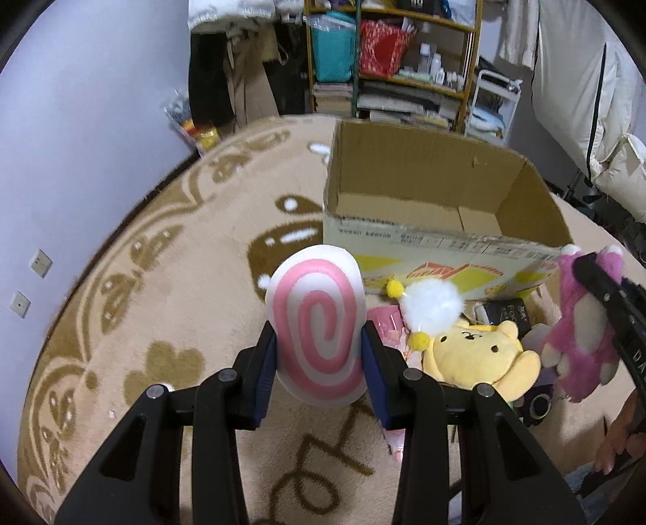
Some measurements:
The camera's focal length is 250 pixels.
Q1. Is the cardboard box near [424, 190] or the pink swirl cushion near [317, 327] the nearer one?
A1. The pink swirl cushion

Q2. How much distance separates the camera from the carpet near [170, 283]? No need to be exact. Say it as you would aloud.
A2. Two hundred forty-nine millimetres

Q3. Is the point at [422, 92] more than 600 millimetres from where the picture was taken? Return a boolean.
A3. True

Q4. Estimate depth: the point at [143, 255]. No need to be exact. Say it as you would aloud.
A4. Two hundred eighty-six millimetres

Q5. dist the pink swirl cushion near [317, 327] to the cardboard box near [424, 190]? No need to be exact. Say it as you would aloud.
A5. Two hundred fifty-three millimetres

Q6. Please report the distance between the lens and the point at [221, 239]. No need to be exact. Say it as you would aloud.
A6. Two hundred eighty millimetres

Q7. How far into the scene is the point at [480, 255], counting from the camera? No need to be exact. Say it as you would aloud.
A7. One hundred sixty millimetres

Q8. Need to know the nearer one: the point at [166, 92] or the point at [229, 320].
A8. The point at [229, 320]

